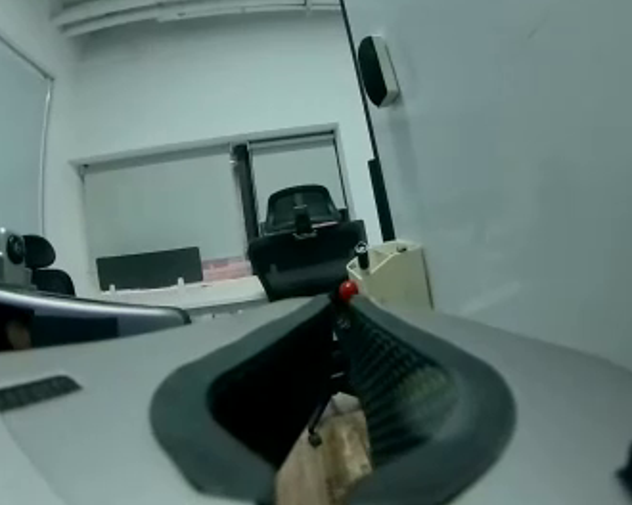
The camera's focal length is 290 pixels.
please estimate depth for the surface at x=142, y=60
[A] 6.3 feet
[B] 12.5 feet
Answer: [A] 6.3 feet
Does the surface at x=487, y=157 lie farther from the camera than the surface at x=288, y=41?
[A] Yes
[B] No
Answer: [B] No
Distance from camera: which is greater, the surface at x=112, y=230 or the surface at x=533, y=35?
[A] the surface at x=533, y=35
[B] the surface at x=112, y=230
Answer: [B] the surface at x=112, y=230
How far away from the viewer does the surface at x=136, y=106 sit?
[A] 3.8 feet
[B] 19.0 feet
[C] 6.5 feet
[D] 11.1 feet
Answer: [C] 6.5 feet
